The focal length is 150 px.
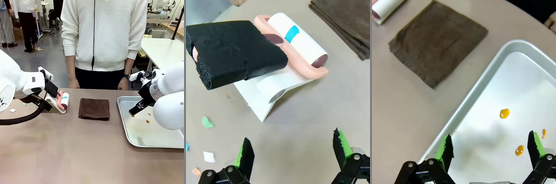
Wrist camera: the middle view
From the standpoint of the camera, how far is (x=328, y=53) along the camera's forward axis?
0.239 m

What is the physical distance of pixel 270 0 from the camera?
0.281m

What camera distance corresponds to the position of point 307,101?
0.233 metres

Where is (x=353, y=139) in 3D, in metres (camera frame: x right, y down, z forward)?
(0.121, 0.076, 0.209)

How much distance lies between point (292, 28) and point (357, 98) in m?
0.149

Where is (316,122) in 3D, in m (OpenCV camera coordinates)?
(0.061, 0.049, 0.225)

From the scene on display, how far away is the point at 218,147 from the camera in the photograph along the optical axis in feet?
0.826

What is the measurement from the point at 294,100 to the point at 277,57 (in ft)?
0.362

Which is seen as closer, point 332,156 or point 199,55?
point 199,55

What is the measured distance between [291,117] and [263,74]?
4.49 inches

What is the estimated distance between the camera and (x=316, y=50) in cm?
18.3

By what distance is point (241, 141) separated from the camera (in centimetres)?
24.4

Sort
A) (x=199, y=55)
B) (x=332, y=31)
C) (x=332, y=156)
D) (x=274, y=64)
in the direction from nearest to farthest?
(x=199, y=55) → (x=274, y=64) → (x=332, y=156) → (x=332, y=31)

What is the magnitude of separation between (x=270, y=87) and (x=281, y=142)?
0.118 metres

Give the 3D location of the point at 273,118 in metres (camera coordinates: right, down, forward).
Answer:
(-0.008, 0.043, 0.240)

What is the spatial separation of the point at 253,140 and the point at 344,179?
0.628 feet

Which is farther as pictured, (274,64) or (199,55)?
(274,64)

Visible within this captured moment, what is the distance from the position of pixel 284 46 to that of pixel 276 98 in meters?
0.069

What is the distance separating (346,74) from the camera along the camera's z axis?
0.227 m

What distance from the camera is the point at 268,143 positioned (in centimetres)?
23.5

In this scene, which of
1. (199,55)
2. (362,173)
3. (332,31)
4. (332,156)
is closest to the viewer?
(362,173)

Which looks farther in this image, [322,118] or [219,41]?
[322,118]

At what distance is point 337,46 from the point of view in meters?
0.238
